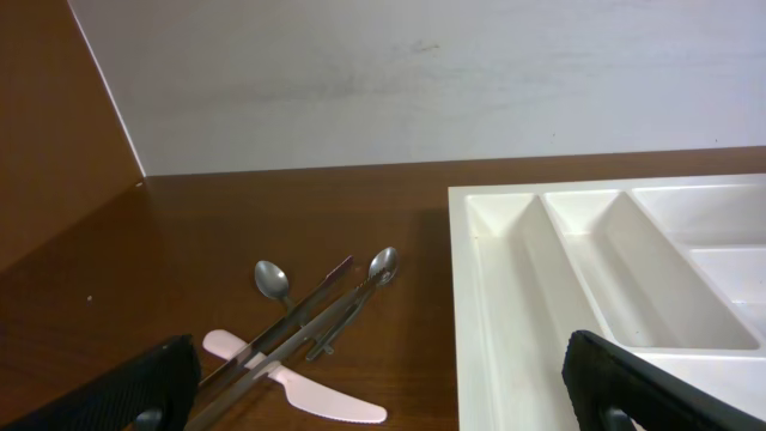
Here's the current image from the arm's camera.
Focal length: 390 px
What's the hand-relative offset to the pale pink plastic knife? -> 5.0 cm to the left, 16.2 cm down and 11.9 cm forward from the fingertips.
